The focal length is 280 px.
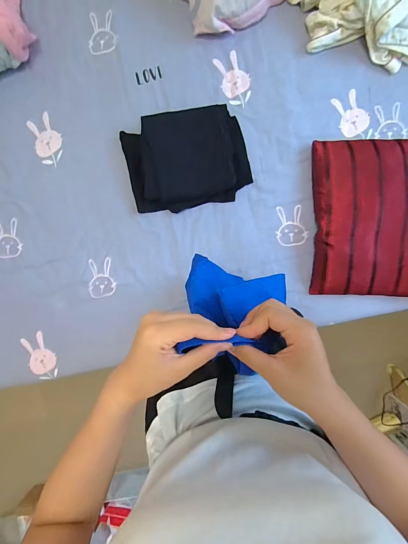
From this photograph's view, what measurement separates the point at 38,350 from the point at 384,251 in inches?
41.16

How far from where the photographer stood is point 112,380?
0.936 ft

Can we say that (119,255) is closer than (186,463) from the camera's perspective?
No

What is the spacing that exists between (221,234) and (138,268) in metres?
0.274

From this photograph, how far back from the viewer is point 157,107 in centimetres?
84.7

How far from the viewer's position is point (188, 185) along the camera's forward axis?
818 millimetres

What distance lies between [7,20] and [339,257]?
42.83 inches

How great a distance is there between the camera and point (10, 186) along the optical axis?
88.5 cm

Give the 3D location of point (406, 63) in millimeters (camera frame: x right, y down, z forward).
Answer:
(554, -571, 779)

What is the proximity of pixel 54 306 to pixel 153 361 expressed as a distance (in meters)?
0.782

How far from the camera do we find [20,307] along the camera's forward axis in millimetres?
920

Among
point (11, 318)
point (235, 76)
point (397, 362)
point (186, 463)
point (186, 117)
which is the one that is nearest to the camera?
point (186, 463)

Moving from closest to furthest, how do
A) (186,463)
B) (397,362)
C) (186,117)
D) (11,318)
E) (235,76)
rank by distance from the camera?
1. (186,463)
2. (186,117)
3. (235,76)
4. (11,318)
5. (397,362)

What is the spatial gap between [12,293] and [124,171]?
0.536 m

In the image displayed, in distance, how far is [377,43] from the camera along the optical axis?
751 millimetres

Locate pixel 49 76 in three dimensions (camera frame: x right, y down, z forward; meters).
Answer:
(-0.477, -0.603, 0.875)

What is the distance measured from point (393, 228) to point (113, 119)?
2.814 feet

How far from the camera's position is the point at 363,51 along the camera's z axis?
0.793 meters

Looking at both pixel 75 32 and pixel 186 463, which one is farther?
pixel 75 32

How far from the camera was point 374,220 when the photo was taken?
76.1 cm

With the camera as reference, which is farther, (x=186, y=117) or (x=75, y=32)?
(x=75, y=32)

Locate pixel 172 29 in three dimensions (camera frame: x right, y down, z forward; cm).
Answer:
(-9.3, -71.8, 83.9)

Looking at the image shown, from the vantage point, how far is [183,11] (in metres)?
0.831
